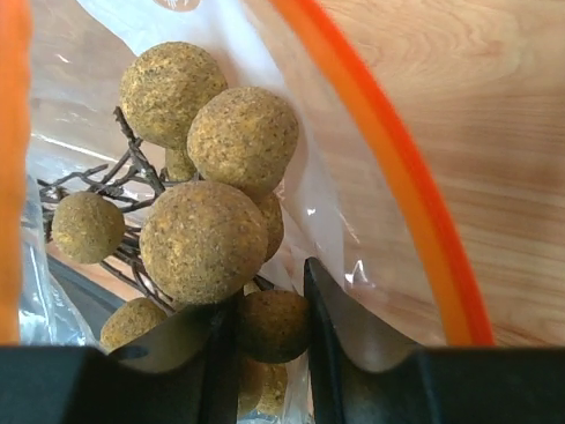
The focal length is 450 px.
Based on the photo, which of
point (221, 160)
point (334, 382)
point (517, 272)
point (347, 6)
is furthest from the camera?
point (347, 6)

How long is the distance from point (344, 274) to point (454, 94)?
0.087 m

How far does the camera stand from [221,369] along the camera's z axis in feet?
0.291

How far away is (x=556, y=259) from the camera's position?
155 mm

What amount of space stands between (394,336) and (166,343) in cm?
4.3

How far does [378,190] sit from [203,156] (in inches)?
4.21

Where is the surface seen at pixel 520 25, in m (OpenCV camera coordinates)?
(0.089, -0.069, 0.166)

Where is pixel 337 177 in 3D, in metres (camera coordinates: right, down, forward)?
(0.025, -0.016, 0.204)

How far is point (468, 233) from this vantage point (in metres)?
0.172

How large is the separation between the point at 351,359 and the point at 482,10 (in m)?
0.160

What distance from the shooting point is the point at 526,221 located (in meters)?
0.161

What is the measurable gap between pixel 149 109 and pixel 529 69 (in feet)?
0.448

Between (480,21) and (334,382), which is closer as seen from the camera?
(334,382)

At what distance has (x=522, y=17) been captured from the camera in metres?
0.166

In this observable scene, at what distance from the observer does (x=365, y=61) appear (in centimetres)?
20.2

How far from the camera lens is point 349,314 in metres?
0.098

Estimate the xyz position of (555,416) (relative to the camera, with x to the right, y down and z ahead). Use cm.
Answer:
(1.9, 1.4, 3.1)

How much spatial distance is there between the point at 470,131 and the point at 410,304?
0.239 ft

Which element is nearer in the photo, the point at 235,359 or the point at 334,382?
the point at 334,382

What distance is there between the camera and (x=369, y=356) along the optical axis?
0.074 m

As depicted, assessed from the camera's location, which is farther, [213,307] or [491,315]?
[491,315]

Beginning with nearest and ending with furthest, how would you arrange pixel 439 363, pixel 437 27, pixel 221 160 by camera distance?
pixel 439 363 → pixel 221 160 → pixel 437 27

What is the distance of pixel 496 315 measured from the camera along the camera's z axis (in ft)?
0.540
